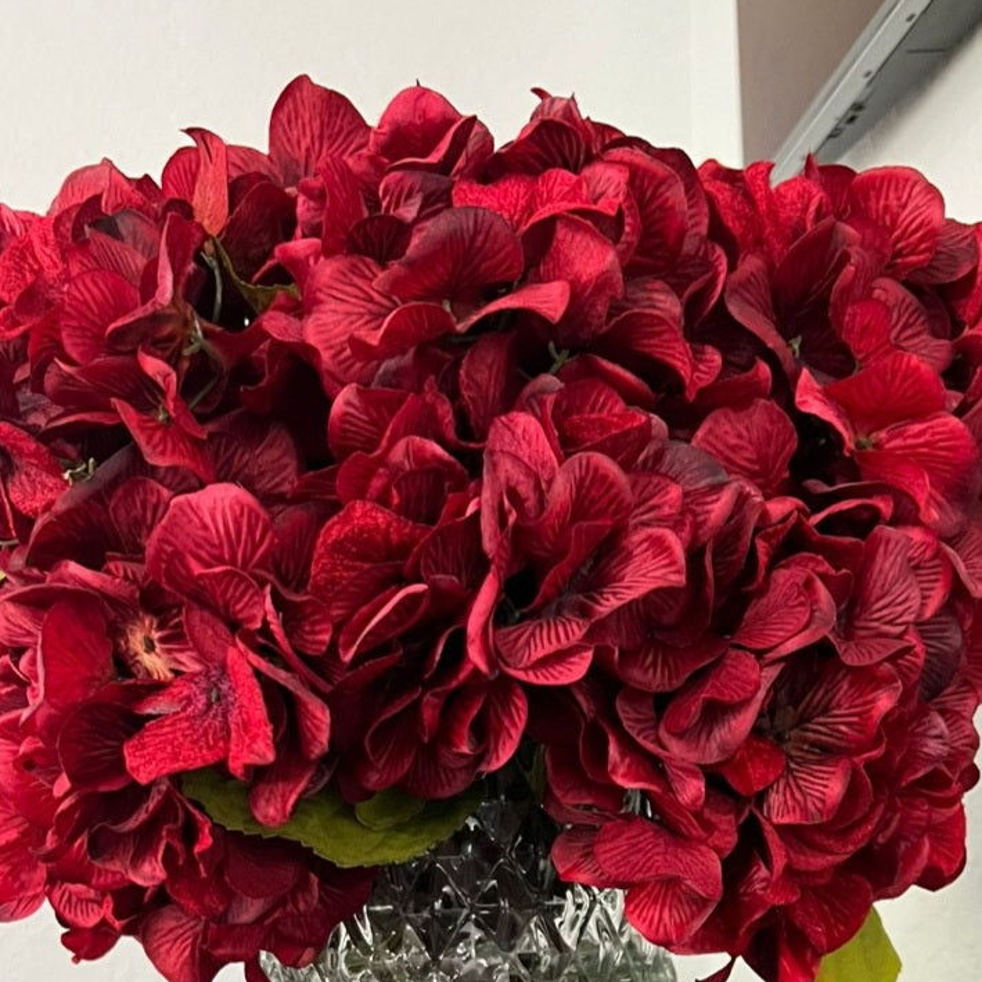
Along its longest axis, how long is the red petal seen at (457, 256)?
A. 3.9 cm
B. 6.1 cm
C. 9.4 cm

A

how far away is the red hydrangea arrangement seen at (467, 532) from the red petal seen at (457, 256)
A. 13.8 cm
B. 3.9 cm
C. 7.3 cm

C

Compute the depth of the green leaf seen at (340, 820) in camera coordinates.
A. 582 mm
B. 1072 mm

A

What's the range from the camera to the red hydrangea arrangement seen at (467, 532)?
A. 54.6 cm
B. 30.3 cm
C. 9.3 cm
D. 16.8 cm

A

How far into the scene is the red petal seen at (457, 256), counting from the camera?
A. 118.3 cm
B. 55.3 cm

B

